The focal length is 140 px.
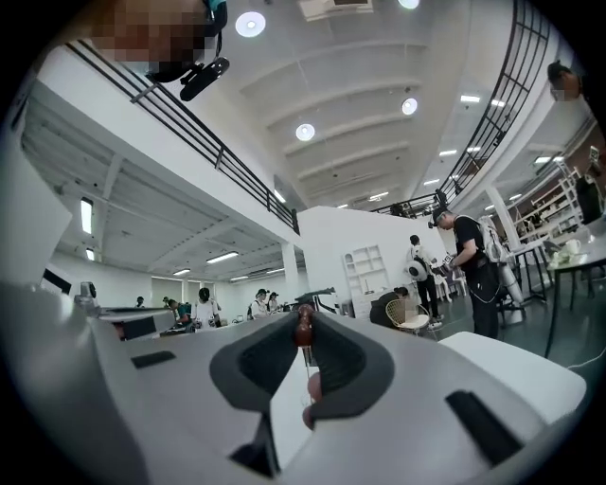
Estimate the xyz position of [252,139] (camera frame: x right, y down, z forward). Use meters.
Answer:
(-1.534, -2.968, 3.500)

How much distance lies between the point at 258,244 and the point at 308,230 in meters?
1.647

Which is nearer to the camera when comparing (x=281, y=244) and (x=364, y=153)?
(x=281, y=244)

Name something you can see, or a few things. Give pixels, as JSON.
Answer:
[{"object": "spoon", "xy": [304, 329]}]

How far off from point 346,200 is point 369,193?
168.3 cm

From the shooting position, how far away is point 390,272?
345.9cm

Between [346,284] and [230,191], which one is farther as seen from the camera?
[346,284]

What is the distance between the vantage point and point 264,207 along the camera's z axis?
3105mm

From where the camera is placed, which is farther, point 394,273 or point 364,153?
point 364,153

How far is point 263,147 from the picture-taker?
3.892 meters

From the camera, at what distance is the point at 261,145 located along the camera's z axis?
3.758m

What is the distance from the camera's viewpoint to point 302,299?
2.788 meters

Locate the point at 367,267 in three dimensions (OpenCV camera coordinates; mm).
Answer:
(1702, 704, 3664)

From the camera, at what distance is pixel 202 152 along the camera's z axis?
171.9 cm

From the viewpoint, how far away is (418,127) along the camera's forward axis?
431.1 centimetres

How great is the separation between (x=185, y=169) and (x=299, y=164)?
580.9 centimetres

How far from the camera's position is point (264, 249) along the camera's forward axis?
4538mm

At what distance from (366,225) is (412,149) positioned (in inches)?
228.75
